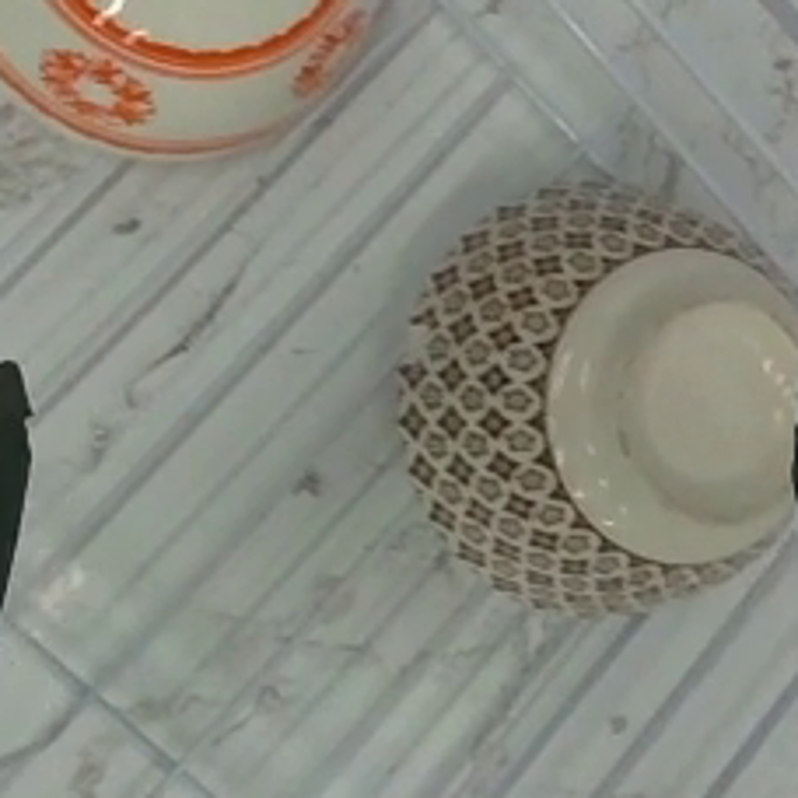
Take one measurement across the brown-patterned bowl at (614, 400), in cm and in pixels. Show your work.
Actual span: about 10.4 cm
Opposite edges: (576, 610), (628, 193)
Span in the image = sqrt((628 - 576)^2 + (610 - 193)^2) = 420 px
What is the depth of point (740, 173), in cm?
41.7
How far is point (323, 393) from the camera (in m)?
0.372
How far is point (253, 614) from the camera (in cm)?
36.4
